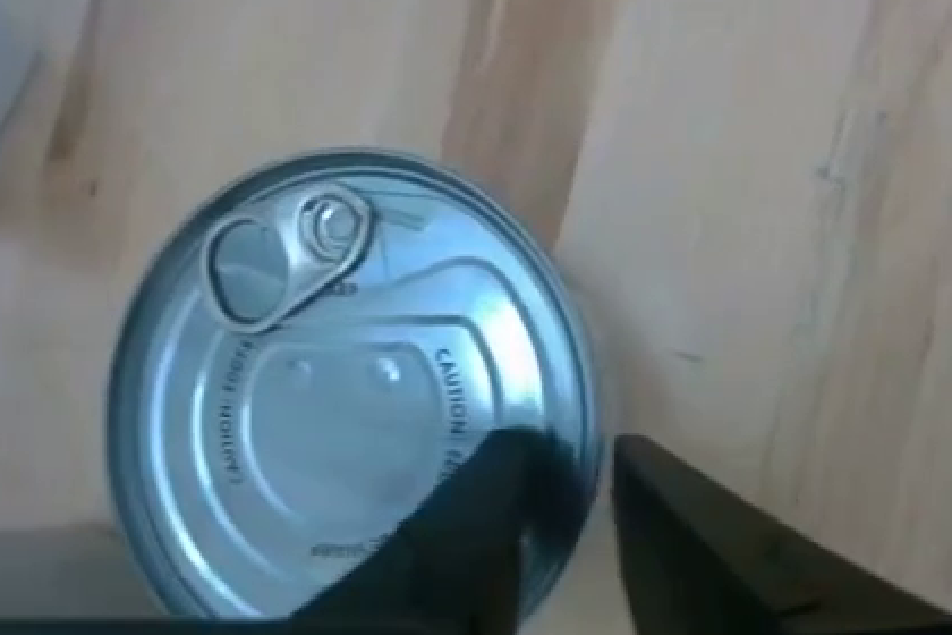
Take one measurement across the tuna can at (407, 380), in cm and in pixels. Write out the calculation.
Actual size ≈ 7.0 cm
Opposite edges: (110, 389), (593, 376)
Size in the image = √((593 − 110)² + (389 − 376)²) = 483 px
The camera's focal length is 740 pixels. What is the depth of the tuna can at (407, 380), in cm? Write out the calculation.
Depth = focal length × actual size ÷ size in the image = 740 × 7.0 ÷ 483 = 10.7 cm
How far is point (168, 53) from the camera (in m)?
0.135
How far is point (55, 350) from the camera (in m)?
0.142
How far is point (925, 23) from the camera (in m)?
0.103
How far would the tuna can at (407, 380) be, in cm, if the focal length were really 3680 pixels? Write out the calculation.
Depth = focal length × actual size ÷ size in the image = 3680 × 7.0 ÷ 483 = 53.3 cm
